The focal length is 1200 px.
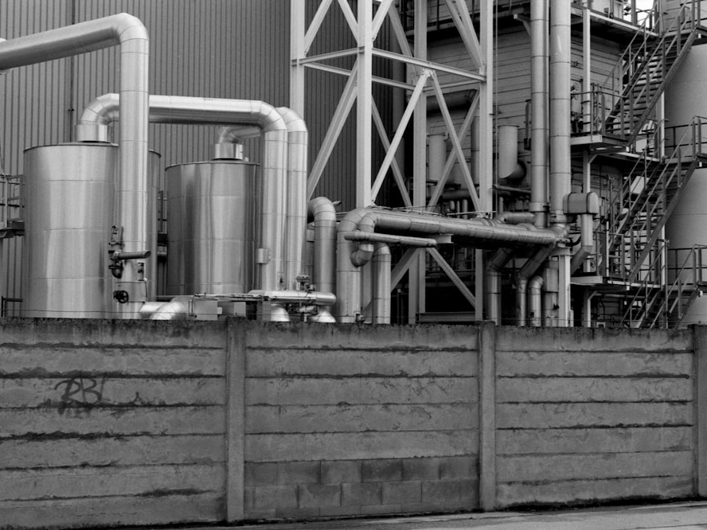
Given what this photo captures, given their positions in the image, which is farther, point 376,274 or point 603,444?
point 376,274

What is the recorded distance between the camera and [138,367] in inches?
540

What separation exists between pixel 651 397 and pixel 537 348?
202cm

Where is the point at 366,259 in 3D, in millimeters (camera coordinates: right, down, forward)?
(291, -115, 26639)

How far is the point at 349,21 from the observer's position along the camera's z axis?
28657 millimetres

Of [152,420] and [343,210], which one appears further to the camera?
[343,210]

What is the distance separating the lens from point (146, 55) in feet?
77.2

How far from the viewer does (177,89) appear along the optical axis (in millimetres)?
28481

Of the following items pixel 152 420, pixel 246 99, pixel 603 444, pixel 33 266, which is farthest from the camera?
pixel 246 99

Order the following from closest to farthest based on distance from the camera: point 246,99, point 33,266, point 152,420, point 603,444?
point 152,420 → point 603,444 → point 33,266 → point 246,99

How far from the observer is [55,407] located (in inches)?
524

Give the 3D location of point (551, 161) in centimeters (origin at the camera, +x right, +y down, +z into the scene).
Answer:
(498, -259, 3023)

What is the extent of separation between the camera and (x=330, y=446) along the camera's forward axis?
14666 mm

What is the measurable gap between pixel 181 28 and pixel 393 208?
7.65 meters

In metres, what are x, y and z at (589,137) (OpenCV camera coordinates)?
(5.99, -3.25, 30.52)

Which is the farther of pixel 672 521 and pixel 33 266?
pixel 33 266

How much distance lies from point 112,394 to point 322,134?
18.9 meters

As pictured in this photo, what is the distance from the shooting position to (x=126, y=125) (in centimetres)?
2268

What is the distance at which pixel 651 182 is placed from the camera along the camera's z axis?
33477 mm

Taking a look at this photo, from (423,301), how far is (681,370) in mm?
15343

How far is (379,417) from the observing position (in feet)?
49.1

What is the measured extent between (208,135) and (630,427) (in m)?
15.3

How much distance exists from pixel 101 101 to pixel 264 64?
6.73 meters
